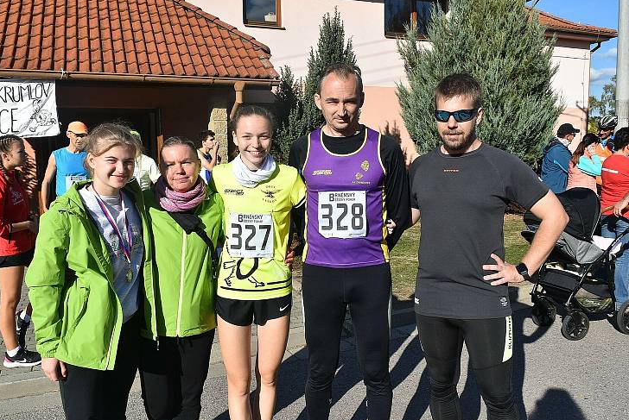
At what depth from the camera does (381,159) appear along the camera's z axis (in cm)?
292

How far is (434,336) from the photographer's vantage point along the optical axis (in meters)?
2.78

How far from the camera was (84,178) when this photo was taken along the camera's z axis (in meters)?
5.81

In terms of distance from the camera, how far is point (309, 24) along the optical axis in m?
12.7

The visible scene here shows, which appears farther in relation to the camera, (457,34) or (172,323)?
(457,34)

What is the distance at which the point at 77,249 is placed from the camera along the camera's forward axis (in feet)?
7.70

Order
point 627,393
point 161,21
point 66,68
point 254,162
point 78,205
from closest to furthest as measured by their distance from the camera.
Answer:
1. point 78,205
2. point 254,162
3. point 627,393
4. point 66,68
5. point 161,21

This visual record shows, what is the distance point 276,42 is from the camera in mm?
12439

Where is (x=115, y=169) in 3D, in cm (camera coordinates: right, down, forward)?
(-90, -18, 249)

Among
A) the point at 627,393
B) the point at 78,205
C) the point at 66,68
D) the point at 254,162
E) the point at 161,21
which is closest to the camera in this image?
the point at 78,205

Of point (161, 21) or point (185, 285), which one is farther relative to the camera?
point (161, 21)

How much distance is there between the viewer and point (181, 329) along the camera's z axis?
2.71 meters

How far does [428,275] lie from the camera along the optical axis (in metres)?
2.79

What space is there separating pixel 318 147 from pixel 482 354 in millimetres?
1371

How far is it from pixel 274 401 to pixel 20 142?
310 cm

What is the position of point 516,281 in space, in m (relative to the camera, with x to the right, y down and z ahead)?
(0.99, 0.35, 2.64)

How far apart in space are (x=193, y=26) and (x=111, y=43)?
170 centimetres

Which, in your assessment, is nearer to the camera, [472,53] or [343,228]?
[343,228]

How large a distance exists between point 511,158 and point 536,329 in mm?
3358

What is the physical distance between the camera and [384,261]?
300 centimetres

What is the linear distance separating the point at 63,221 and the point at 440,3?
14.1m

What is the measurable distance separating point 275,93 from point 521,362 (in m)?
8.38

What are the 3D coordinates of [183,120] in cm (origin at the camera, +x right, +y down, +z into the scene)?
(-262, -180, 1102)
